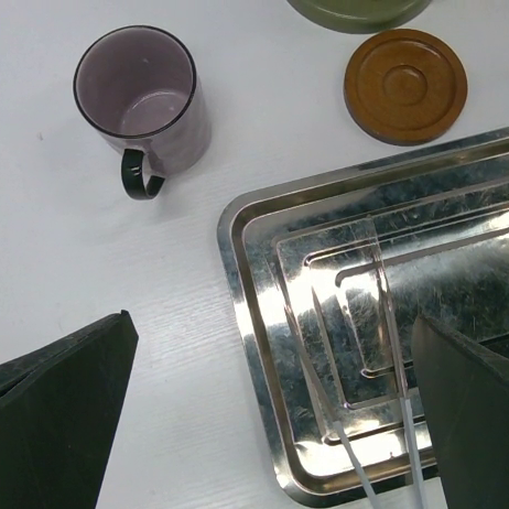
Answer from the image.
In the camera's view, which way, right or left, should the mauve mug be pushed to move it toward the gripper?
right
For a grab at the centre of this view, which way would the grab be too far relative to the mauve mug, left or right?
right
